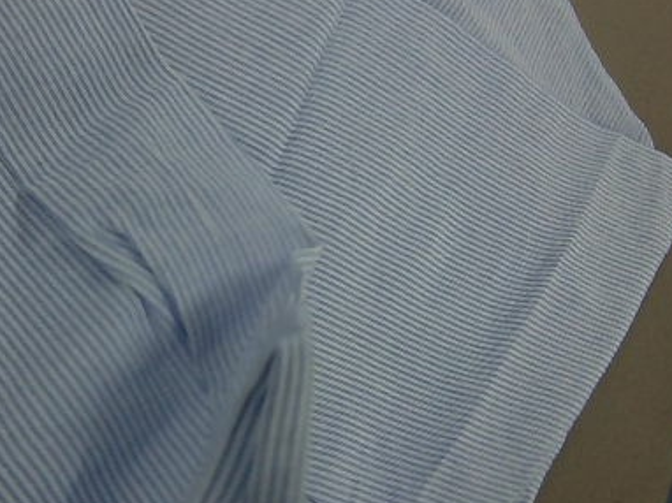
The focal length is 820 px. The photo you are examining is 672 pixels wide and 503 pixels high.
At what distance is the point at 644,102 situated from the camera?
40.2 cm

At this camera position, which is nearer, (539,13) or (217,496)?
(217,496)

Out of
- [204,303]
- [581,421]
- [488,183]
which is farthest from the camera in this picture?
[581,421]

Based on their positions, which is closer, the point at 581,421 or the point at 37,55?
the point at 37,55

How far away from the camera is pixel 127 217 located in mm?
248

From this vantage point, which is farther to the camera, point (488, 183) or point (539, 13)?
point (539, 13)

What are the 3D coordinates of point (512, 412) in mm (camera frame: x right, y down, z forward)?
(68, 63, 330)

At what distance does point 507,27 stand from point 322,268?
0.145 metres

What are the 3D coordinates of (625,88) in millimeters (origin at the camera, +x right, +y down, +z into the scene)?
(133, -75, 396)

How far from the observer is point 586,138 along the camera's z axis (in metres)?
0.375

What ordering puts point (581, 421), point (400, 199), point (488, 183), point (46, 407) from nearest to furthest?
point (46, 407) < point (400, 199) < point (488, 183) < point (581, 421)

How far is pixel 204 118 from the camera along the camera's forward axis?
10.65 inches

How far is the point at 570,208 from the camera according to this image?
0.361 m

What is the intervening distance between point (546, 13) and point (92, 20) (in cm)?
20.9

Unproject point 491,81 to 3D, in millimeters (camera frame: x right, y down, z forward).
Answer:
(63, -69, 343)

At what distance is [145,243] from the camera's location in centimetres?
25.0

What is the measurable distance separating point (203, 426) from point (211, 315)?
0.035 meters

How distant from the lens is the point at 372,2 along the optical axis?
0.313 m

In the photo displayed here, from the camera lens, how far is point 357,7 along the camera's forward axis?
0.310m

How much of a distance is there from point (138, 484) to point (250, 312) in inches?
2.53

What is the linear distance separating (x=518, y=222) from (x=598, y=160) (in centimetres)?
5.7

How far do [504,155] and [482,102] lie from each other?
0.023m

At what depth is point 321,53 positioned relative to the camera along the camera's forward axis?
0.983 feet
